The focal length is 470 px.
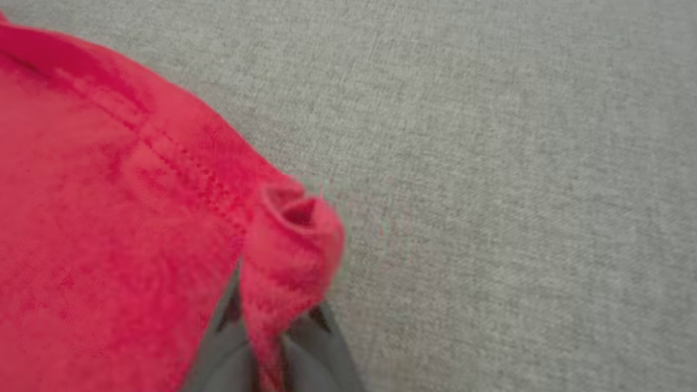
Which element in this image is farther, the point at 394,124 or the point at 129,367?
the point at 394,124

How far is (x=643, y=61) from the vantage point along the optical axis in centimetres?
16.5

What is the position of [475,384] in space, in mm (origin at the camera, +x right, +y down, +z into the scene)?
(24, 36, 92)

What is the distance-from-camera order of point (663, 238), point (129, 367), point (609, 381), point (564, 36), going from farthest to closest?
1. point (564, 36)
2. point (663, 238)
3. point (609, 381)
4. point (129, 367)

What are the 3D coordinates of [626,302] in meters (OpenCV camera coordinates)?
(0.059, 0.023, 0.106)

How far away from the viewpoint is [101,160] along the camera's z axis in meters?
0.102

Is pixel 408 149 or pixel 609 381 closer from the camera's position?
pixel 609 381

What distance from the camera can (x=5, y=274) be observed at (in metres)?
0.081

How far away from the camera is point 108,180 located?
0.325 ft

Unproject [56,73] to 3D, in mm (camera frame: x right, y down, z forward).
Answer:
(-78, -33, 117)

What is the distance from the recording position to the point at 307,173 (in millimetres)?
118

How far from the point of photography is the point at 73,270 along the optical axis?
84mm

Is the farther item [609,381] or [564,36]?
[564,36]

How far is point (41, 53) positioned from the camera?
0.116m

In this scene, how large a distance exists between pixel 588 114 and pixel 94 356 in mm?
141

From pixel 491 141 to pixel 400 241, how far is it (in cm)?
4.3

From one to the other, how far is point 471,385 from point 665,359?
0.134ft

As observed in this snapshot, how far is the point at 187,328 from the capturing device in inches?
3.17

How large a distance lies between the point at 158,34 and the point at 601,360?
0.150m

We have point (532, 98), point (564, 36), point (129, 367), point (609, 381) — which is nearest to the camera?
point (129, 367)

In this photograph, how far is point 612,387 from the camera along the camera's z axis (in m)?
0.095

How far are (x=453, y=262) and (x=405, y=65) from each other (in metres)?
0.070
